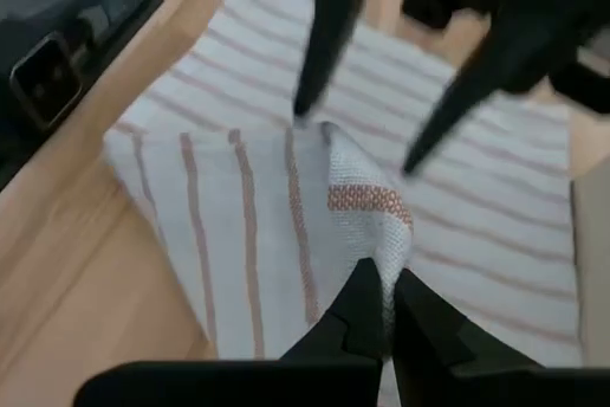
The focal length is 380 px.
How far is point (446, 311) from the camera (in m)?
0.076
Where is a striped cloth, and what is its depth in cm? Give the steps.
Pixel: (485, 200)
Opposite edges: (119, 175), (568, 185)
Apparent size = √((568 − 119)² + (185 − 175)²) = 449 px
True size ≈ 37.5 cm
Depth = focal length × true size ÷ apparent size = 380 × 37.5 ÷ 449 = 31.7 cm
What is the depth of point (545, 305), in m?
0.287
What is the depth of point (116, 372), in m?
0.034
